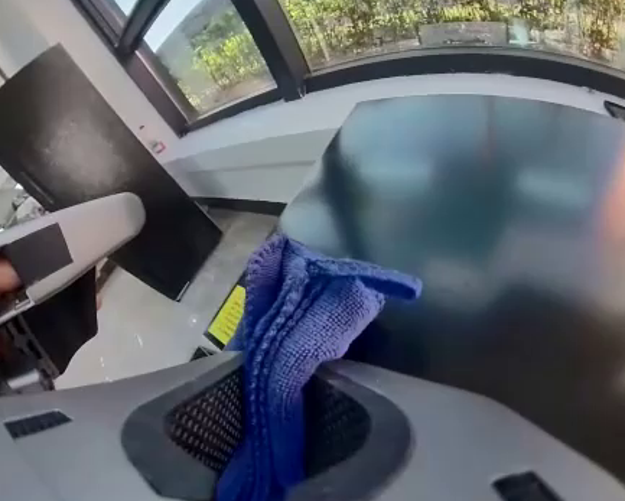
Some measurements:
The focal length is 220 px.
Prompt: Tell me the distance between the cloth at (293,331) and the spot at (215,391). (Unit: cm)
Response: 3.8 cm

